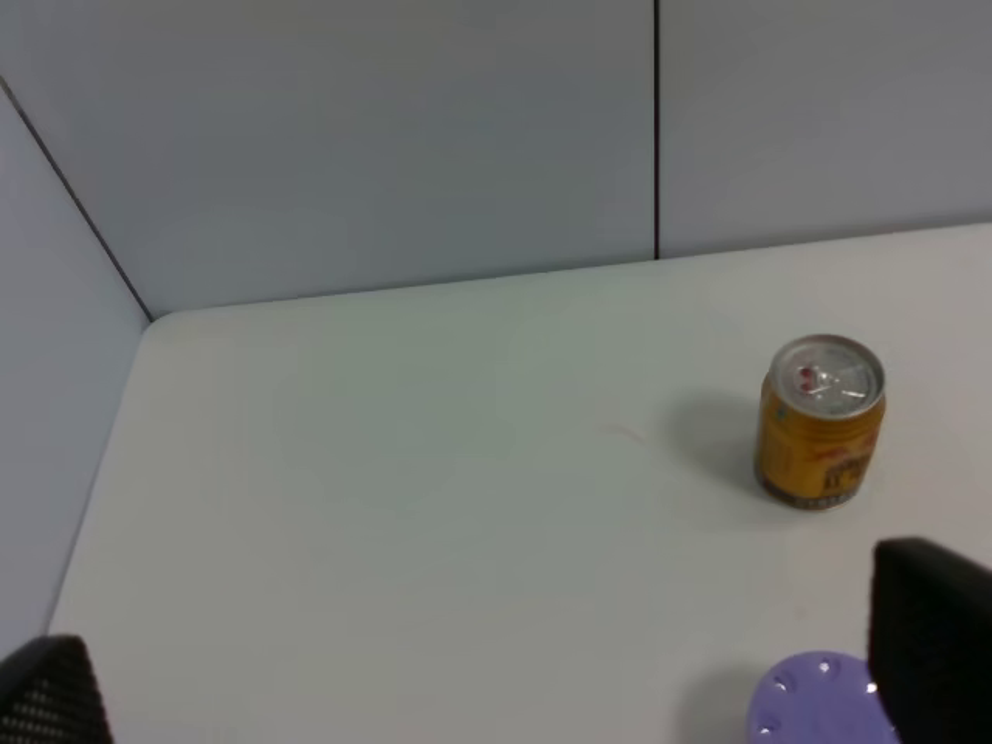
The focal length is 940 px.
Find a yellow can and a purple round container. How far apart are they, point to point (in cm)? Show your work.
Yellow can: pixel (825, 380), depth ≈ 51.7 cm
Purple round container: pixel (814, 698), depth ≈ 44.1 cm
Difference across the image ≈ 15.0 cm
Depth difference = 51.7 - 44.1 = 7.6 cm
Straight-line distance = sqrt(difference across the image^2 + depth difference^2) = sqrt(15.0^2 + 7.6^2) = 16.8 cm
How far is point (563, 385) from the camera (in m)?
0.66
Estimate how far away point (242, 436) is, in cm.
65.3
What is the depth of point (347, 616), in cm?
55.4
